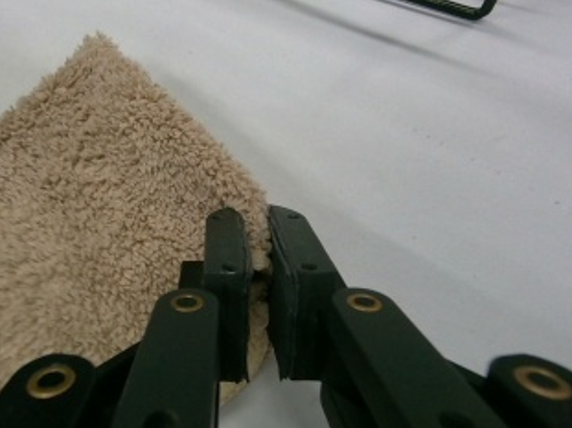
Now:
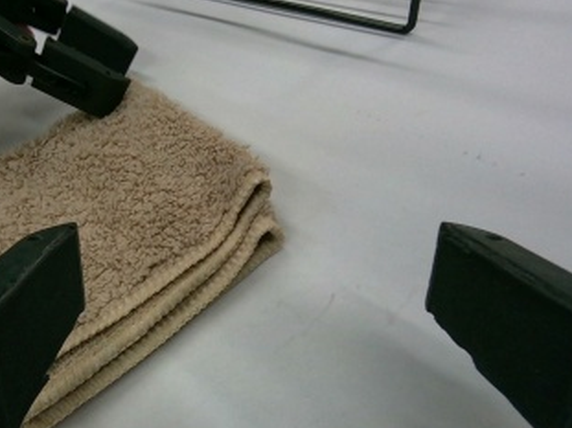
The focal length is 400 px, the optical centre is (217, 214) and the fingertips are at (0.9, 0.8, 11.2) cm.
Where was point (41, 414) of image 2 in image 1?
out of view
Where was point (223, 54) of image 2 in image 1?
[240, 31]
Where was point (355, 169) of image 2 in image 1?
[413, 214]
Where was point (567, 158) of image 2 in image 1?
out of view
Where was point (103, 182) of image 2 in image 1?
[84, 222]
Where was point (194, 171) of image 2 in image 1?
[197, 214]
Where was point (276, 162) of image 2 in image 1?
[308, 195]
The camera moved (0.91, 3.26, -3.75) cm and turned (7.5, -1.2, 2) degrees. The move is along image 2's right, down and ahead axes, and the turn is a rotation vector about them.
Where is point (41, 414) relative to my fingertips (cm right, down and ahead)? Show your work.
Match in image 1: out of view, so can't triangulate
Estimated depth ~ 12.5 cm
Right of the camera = (x - centre x) * depth / focal length = (41 - 217) * 12.5 / 400 = -5.5 cm
Down from the camera = (y - centre y) * depth / focal length = (414 - 214) * 12.5 / 400 = 6.2 cm
Offset = (right, down, depth) - fingertips = (-5.5, 6.2, 12.5) - (0.9, 0.8, 11.2) = (-6.4, 5.4, 1.3) cm
Would the fingertips close on that exact spot? no
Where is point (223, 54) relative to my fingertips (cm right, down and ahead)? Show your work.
Match in image 1: (240, 31)
Lens distortion: small
With the camera's turn undone = (240, 31) rotated by (-7.5, 1.2, -2) degrees = (242, 90)
Disparity in y = 90 - 54 = 36 px
Pixels from centre = 90 - 214 = -124 px
Depth = (focal length * move down - pixels from centre * move ahead) / disparity = (400 * 3.26 - (-124) * (-3.75)) / 36 = (1304 - 465) / 36 = 839 / 36 = 23.3 cm
Right of the camera = (x - centre x) * depth / focal length = (223 - 217) * 23.3 / 400 = 0.3 cm
Down from the camera = (y - centre y) * depth / focal length = (54 - 214) * 23.3 / 400 = -9.3 cm
Offset = (right, down, depth) - fingertips = (0.3, -9.3, 23.3) - (0.9, 0.8, 11.2) = (-0.6, -10.1, 12.1) cm
Would the fingertips close on that exact spot? no
